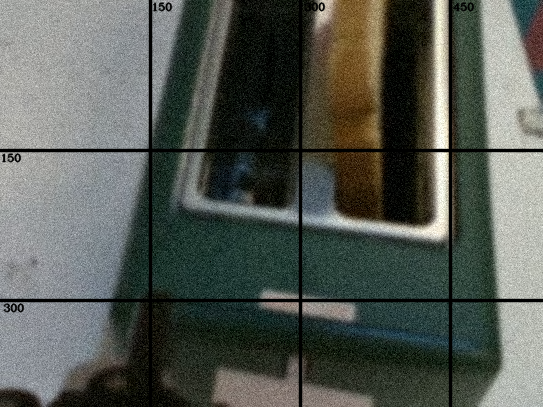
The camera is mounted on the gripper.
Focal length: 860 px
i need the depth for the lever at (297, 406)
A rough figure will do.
around 0.31 meters
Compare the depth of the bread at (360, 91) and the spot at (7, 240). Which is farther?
the spot at (7, 240)
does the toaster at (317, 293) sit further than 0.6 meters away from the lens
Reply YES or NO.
NO
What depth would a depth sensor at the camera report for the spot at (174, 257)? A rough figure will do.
around 0.29 meters
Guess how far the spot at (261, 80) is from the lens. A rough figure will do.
around 0.44 meters
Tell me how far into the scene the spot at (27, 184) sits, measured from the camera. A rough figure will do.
around 0.50 meters
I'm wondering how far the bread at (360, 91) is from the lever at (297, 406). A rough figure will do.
around 0.11 meters
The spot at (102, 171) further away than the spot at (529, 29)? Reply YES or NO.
NO
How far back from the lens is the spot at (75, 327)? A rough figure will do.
around 0.46 meters
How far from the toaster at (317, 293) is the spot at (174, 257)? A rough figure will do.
around 0.05 meters
